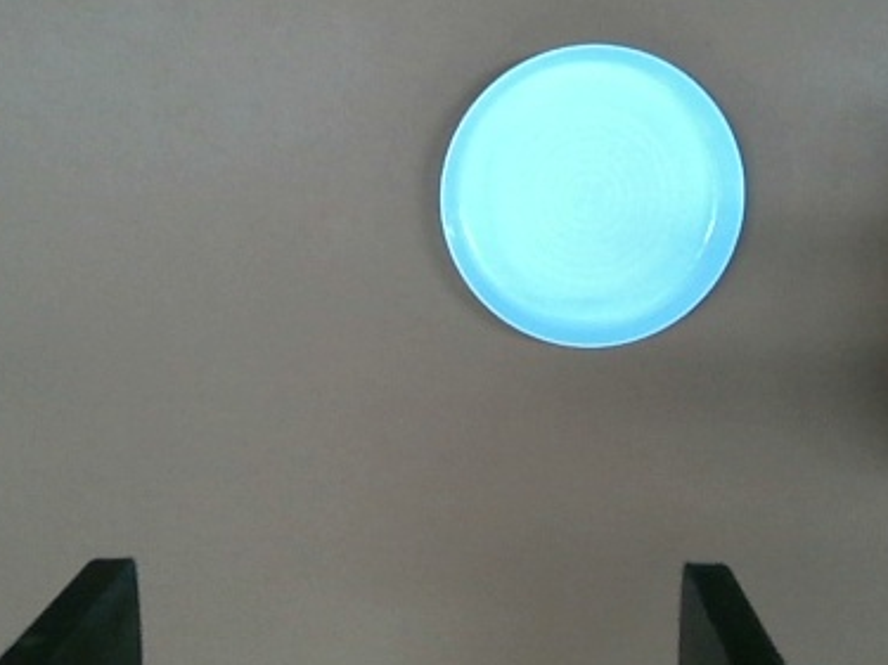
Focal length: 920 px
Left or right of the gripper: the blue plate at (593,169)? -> right
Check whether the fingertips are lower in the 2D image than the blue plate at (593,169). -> yes
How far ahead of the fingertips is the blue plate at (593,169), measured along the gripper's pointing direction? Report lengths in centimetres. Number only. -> 41.7
